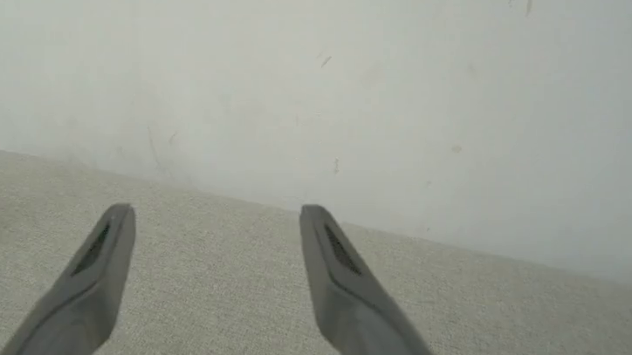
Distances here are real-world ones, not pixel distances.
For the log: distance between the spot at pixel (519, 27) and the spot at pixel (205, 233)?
35.4 centimeters
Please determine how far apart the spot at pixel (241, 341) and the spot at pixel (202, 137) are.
35.9 centimeters
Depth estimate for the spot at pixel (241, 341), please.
26.9 centimeters
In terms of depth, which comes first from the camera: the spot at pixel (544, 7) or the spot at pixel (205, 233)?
the spot at pixel (205, 233)
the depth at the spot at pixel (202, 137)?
57.3 centimeters
